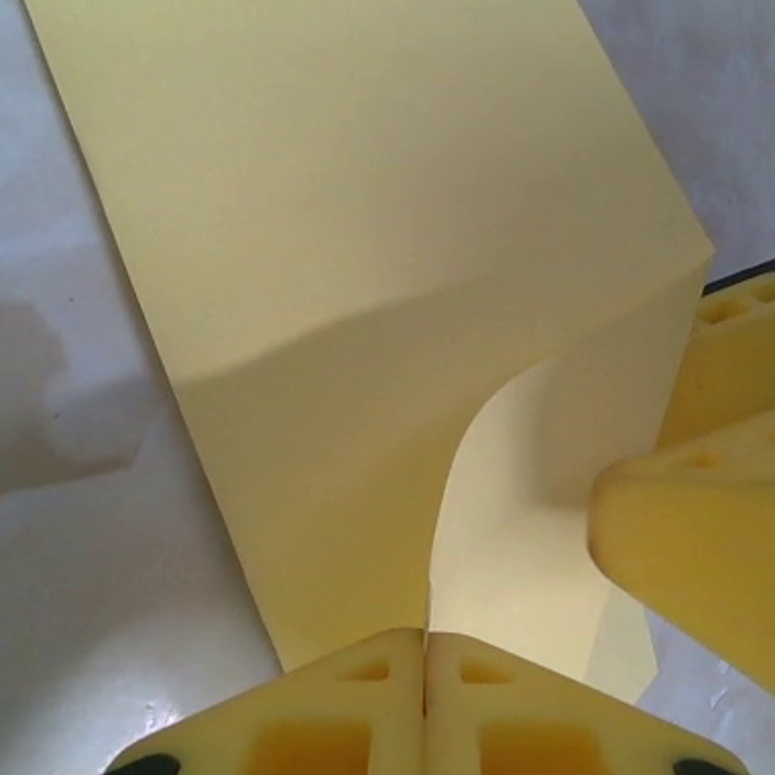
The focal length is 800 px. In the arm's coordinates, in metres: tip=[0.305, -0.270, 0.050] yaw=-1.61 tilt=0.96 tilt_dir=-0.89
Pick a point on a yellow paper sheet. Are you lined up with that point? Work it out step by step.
Yellow paper sheet: at (383, 182)
Spot straight below the gripper: (251, 633)
Error right in the picture: about 0.021 m
Error up in the picture: about 0.073 m
Picture right, in the arm's axes = (cos(yaw), sin(yaw)) = (cos(-1.61), sin(-1.61)) = (-0.039, -0.999)
Picture up, in the arm's axes = (-sin(yaw), cos(yaw)) = (0.999, -0.039)
Move = error right * picture right + error up * picture up = 0.021 * (-0.039, -0.999) + 0.073 * (0.999, -0.039) = (0.072, -0.024) m
New position = tip + move = (0.305, -0.270) + (0.072, -0.024) = (0.377, -0.294) m
Length of the move = sqrt(0.072^2 + (-0.024)^2) = 0.076 m
Lined up (within 0.02 m)? 0.076 >= 0.02, so no
